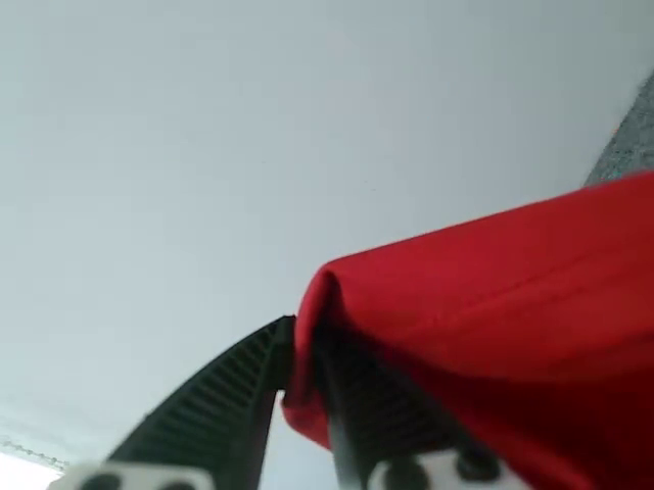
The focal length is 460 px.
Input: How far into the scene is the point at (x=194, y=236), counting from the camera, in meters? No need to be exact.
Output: 0.47 meters.
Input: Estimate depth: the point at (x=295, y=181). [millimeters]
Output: 439 millimeters.
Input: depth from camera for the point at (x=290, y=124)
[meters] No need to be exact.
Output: 0.42 meters.
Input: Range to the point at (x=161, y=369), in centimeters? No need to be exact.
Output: 51 centimeters.
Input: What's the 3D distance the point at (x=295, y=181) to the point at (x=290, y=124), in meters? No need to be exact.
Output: 0.05 meters.
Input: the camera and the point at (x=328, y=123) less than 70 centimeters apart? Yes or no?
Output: Yes.
